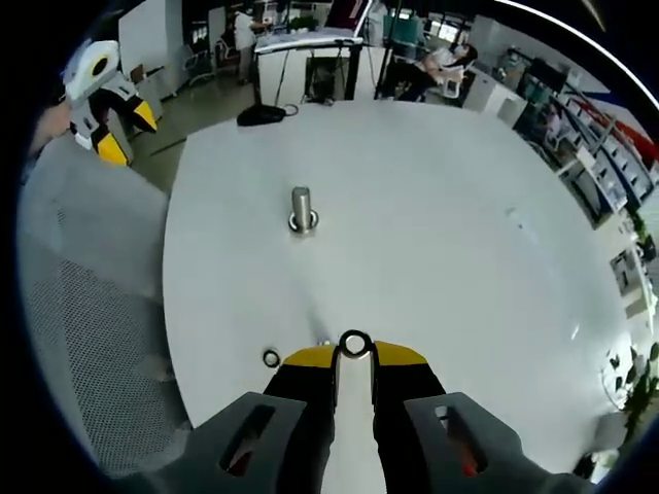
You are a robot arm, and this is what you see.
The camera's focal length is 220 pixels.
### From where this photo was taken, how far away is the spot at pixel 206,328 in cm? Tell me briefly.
Roughly 19.3 cm.

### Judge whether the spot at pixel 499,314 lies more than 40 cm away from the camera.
No

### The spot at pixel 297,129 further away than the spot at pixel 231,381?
Yes

